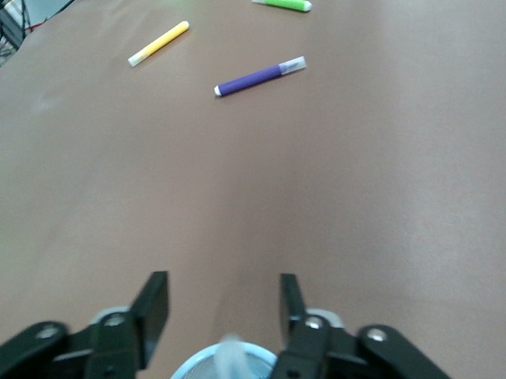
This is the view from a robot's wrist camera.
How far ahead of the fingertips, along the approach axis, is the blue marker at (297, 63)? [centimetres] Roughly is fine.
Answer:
34
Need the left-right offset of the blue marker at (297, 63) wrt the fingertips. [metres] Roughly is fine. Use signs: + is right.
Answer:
+0.08
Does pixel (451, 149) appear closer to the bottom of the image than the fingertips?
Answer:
no
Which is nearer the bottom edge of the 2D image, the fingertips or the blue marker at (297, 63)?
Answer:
the fingertips
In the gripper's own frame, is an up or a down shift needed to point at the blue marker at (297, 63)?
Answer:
up
